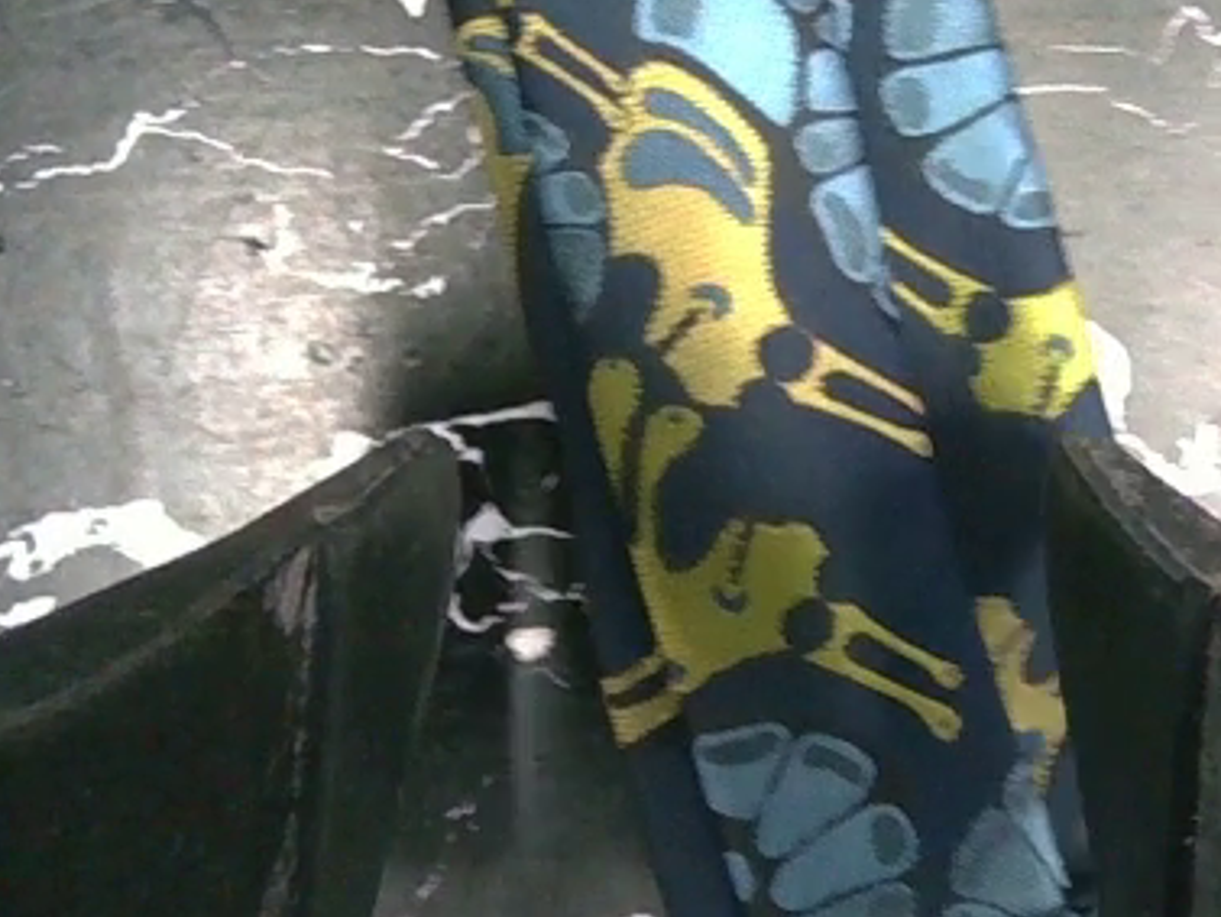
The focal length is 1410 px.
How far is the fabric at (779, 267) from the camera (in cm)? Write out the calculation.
Physical size ~ 5.8 cm
Opposite edges: (528, 324), (1049, 206)
Apparent size = sqrt((1049 - 528)**2 + (324 - 206)**2) = 534 px
Depth = focal length * physical size / apparent size = 1410 * 5.8 / 534 = 15.3 cm
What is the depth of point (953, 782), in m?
0.15
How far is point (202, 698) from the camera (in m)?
0.09
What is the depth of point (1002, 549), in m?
0.15
